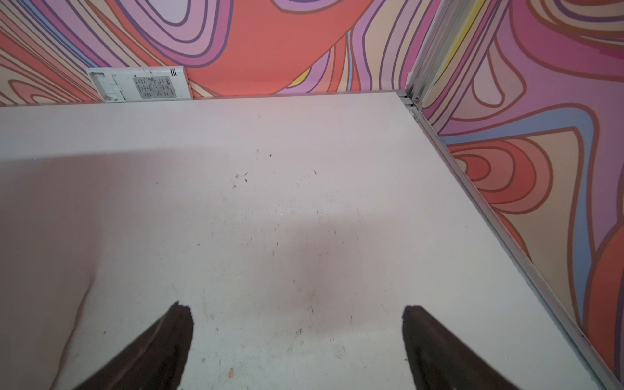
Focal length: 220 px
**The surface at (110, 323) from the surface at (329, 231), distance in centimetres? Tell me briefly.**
About 22.7 centimetres apart.

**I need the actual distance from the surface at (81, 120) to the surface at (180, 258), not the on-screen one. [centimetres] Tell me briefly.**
Around 30.6 centimetres, point to point.

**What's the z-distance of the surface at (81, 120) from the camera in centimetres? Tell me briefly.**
Somewhere near 34.9 centimetres.

